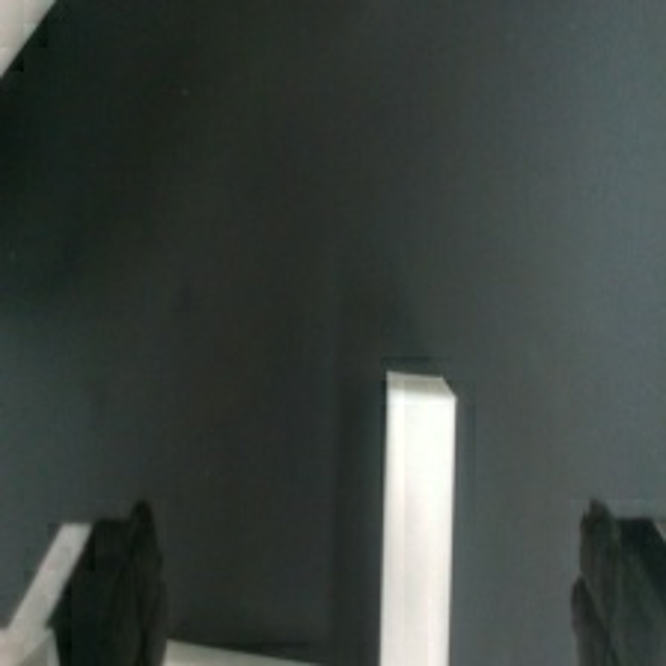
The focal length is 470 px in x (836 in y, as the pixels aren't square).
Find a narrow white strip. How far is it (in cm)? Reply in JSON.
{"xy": [423, 521], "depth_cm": 15.0}
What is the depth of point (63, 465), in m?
0.190
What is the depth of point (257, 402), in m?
0.183
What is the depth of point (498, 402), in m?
0.176
